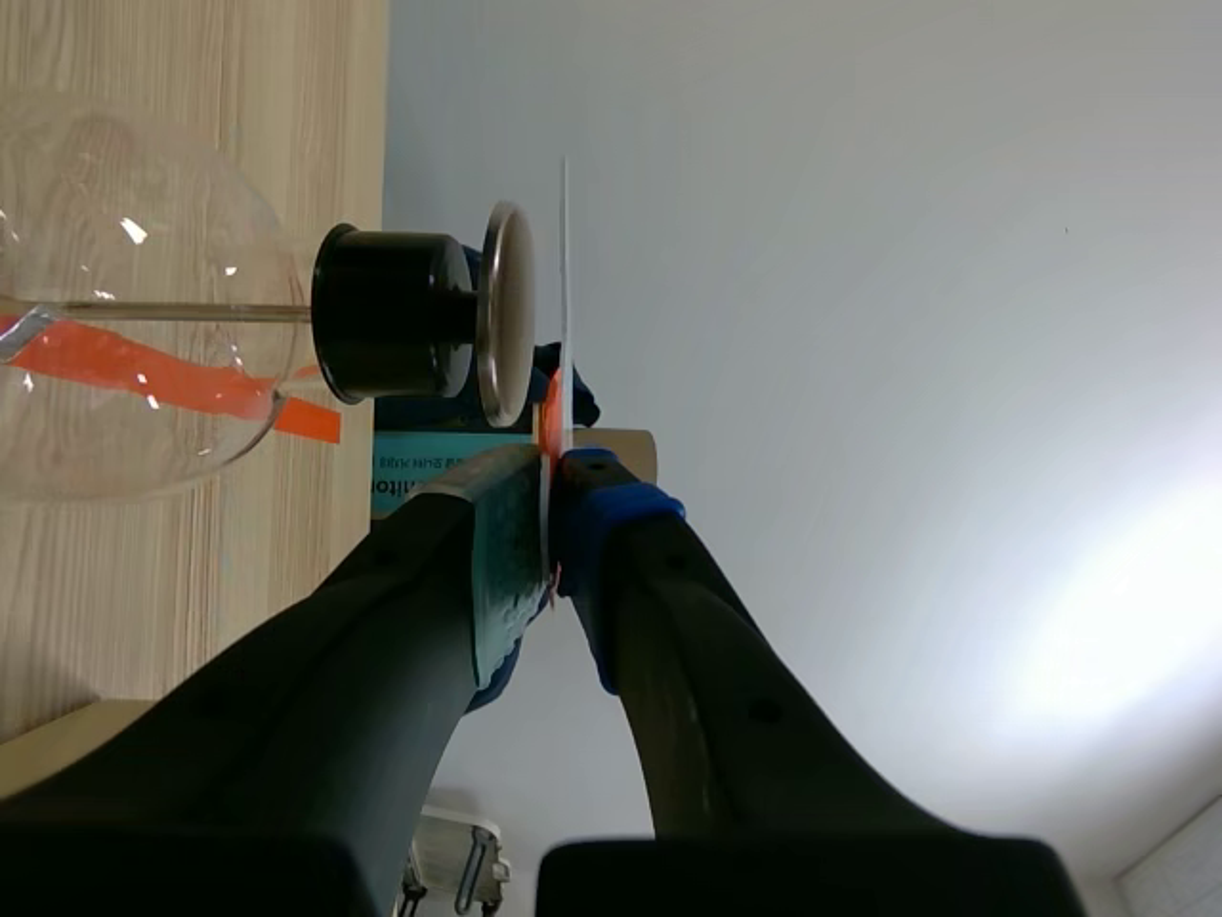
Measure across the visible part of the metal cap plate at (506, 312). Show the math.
True span ≈ 4.6 cm
Edges: (505, 203), (505, 426)
Apparent span = 426 - 203 = 223 px
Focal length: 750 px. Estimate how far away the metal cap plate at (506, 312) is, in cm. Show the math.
Distance = focal length · true span / apparent span = 750 · 4.6 / 223 = 15.5 cm
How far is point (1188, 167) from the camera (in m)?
0.895
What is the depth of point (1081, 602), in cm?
140.8
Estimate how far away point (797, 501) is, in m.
1.272
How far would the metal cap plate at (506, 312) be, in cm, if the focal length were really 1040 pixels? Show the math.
Distance = focal length · true span / apparent span = 1040 · 4.6 / 223 = 21.5 cm
